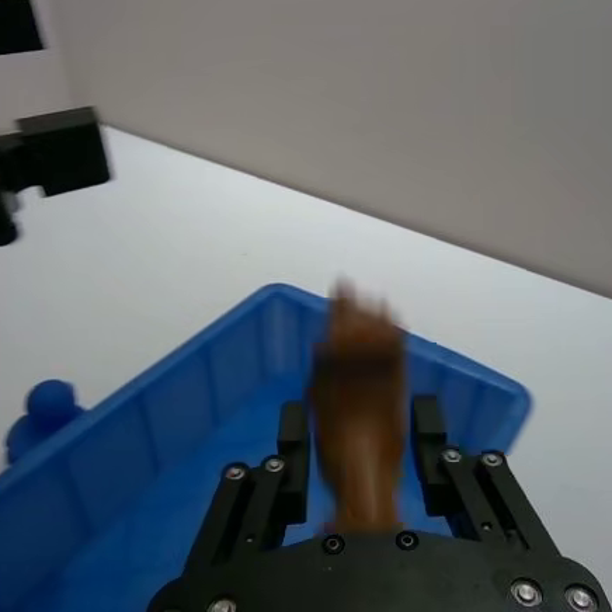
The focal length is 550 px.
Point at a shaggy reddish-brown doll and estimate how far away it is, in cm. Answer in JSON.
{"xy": [358, 388], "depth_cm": 16.3}
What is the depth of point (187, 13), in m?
0.63
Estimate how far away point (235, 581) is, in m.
0.11
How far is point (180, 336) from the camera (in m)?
0.43
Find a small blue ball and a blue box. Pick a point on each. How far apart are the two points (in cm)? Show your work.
Small blue ball: at (47, 402), depth ≈ 31.7 cm
Blue box: at (163, 396), depth ≈ 29.9 cm
Difference in the image plane ≈ 7.4 cm
Depth difference = 31.7 − 29.9 = 1.8 cm
Distance = √(difference in the image plane² + depth difference²) = √(7.4² + 1.8²) = 7.6 cm
